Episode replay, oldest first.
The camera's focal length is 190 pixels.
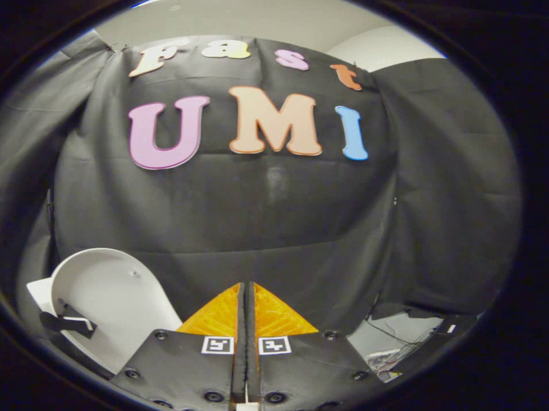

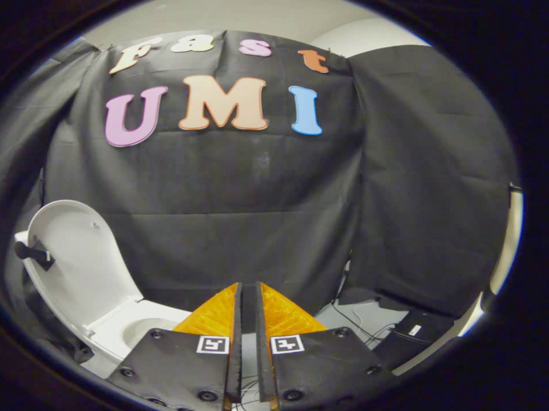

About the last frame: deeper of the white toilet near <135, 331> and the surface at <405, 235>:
the surface at <405, 235>
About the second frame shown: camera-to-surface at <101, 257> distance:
14.5 in
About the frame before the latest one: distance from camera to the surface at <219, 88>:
21.3 in
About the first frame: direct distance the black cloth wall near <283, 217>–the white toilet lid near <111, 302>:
23.2 in
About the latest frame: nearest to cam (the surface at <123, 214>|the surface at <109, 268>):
the surface at <109, 268>
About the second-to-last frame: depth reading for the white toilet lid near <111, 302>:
8.7 in
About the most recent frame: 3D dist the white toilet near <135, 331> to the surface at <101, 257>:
11.1 in
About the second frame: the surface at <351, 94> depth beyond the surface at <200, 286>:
6.1 in
